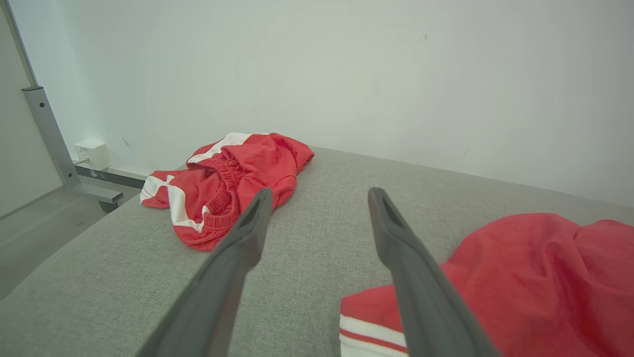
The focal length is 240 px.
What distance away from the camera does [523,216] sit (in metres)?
0.28

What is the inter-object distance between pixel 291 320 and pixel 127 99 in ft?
2.73

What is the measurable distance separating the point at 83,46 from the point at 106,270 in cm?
79.9

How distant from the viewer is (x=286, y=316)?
19.6 centimetres

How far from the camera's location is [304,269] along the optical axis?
23.1 cm

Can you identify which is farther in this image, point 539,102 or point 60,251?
point 539,102

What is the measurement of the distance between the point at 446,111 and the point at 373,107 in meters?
0.18

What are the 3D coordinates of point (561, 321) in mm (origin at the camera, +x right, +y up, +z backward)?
(189, -103, -175)

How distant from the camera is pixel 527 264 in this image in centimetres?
21.8

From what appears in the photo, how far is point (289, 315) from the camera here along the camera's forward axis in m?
0.20

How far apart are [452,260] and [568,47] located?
23.89 inches

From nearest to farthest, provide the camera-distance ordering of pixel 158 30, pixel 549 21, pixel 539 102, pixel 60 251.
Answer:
pixel 60 251 < pixel 549 21 < pixel 539 102 < pixel 158 30

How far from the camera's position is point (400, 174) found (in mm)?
418

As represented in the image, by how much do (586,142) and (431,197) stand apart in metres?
0.54

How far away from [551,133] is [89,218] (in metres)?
1.27

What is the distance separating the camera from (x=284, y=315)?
0.20 metres

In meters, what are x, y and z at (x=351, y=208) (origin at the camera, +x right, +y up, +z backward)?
(0.043, -0.026, -0.310)

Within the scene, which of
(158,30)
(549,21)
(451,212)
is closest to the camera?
(451,212)

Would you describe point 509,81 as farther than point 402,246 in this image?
Yes

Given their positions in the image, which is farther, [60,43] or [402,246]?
[60,43]

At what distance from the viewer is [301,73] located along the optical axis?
1.938 ft

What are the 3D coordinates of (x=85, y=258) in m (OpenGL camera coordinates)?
(-0.233, -0.069, -0.227)

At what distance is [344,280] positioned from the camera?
0.739ft
